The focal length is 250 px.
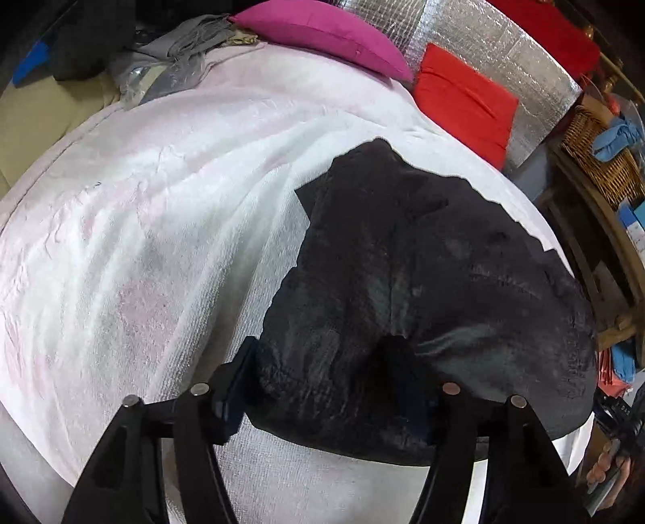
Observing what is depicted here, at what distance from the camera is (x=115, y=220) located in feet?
0.487

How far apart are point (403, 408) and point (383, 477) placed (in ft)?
0.317

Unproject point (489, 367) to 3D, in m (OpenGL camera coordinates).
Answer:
(0.090, -0.049, -0.104)

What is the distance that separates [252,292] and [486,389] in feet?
0.496

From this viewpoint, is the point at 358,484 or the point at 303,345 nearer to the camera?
the point at 303,345

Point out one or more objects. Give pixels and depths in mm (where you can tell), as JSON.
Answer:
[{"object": "large black garment", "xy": [423, 262], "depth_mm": 132}, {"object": "pink pillow", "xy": [322, 28]}, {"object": "red cushion", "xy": [463, 100], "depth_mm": 545}, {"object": "wicker basket", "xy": [600, 161]}, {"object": "silver foil panel", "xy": [503, 40]}]

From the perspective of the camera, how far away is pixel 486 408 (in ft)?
0.197

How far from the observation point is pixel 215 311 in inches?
5.38

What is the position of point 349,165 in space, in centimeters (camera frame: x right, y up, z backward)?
(1.9, 7.6, -15.5)

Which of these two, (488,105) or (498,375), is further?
(488,105)

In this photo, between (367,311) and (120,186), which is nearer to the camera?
(367,311)

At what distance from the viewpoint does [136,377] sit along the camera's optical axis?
4.26 inches

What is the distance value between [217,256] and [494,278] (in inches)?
7.43

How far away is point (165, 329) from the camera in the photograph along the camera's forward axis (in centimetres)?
12.7

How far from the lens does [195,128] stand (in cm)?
23.8

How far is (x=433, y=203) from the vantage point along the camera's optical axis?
0.172 meters

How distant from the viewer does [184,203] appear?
0.569ft

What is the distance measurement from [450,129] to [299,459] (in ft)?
2.655
